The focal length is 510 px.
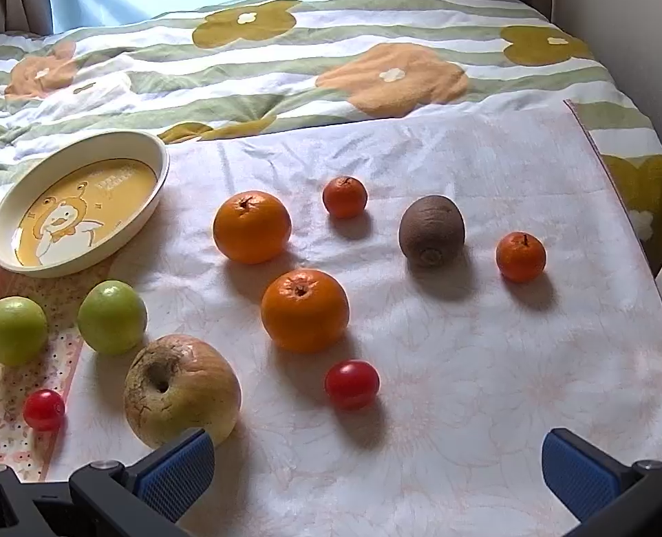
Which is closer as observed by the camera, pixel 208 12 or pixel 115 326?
pixel 115 326

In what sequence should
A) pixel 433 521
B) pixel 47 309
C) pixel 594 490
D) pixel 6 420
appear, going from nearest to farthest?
pixel 594 490 < pixel 433 521 < pixel 6 420 < pixel 47 309

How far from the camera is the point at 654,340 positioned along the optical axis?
313 mm

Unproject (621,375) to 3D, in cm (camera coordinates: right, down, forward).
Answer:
(19.8, 7.1, 30.4)

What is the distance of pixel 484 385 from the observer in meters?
0.318

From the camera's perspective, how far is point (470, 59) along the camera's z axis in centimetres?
98.9

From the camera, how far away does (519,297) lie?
36.2 cm

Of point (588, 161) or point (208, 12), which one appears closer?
point (588, 161)

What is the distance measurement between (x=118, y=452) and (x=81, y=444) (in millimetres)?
31

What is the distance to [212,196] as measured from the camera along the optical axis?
46.7 centimetres

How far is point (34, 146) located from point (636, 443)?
1158 millimetres

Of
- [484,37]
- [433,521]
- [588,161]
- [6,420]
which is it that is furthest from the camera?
[484,37]

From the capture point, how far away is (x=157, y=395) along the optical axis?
10.78 inches

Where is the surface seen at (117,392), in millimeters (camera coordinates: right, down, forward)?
(-155, 86, 339)

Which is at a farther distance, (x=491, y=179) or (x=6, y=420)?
(x=491, y=179)

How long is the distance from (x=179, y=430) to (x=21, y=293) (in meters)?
0.264

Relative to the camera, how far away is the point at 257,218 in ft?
1.246

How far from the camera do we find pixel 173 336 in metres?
0.294

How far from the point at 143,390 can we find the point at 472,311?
9.02 inches

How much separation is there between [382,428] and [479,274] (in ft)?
0.474

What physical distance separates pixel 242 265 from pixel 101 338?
0.126 metres

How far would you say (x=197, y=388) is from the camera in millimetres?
272

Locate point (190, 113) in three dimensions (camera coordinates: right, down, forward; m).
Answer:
(-0.274, -0.303, 0.942)
